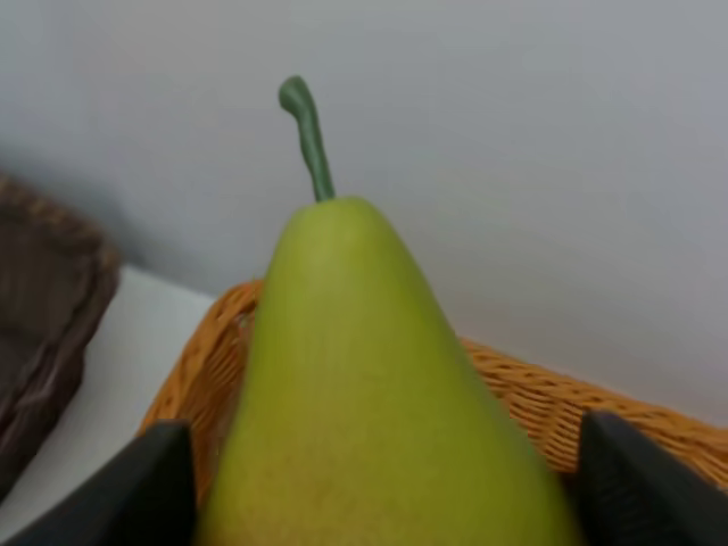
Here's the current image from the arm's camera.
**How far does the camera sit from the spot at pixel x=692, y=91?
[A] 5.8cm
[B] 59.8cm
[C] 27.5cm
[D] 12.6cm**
[C]

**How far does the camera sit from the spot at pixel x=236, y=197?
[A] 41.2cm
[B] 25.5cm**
[A]

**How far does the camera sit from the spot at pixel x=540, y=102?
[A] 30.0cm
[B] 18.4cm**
[A]

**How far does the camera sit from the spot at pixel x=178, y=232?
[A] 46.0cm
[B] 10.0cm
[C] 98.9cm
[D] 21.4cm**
[A]

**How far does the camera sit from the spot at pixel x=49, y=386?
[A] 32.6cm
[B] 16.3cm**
[A]

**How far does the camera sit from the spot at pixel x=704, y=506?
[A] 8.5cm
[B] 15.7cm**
[A]

